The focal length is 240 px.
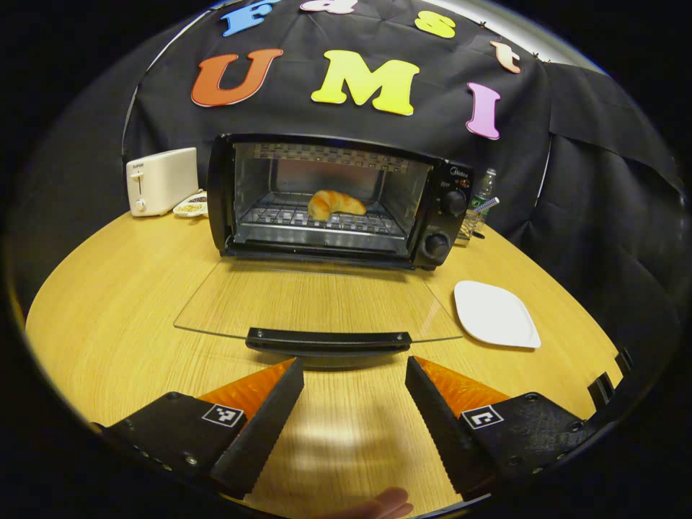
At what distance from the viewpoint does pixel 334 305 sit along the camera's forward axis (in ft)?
0.822

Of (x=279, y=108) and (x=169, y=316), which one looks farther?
(x=279, y=108)

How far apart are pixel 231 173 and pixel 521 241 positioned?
1.159m

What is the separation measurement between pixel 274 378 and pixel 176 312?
0.548 feet

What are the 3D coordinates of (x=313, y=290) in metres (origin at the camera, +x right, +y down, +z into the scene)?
(-0.039, 0.041, 0.270)

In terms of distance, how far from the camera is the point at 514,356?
0.198m

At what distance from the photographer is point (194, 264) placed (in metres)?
0.274

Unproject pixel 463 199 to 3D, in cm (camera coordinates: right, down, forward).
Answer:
(14.7, -8.8, 25.6)

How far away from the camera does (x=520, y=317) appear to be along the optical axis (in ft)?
0.823

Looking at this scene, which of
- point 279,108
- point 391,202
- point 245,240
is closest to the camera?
point 245,240

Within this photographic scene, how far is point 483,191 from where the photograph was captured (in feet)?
1.762

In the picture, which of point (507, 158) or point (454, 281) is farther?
point (507, 158)

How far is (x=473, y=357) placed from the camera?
0.197 m

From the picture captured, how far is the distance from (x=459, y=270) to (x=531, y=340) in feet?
0.625

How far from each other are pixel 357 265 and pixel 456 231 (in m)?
0.153

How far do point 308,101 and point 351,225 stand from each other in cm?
53.4

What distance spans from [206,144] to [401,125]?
0.619 m

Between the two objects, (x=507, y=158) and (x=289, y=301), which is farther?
(x=507, y=158)

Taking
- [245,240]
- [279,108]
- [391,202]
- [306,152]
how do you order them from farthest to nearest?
[279,108], [391,202], [245,240], [306,152]

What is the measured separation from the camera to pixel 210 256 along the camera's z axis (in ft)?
0.979

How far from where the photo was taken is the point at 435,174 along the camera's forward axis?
0.251 m

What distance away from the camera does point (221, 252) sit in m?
0.298

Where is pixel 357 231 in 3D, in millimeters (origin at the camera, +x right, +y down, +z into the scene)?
(17, -46, 334)
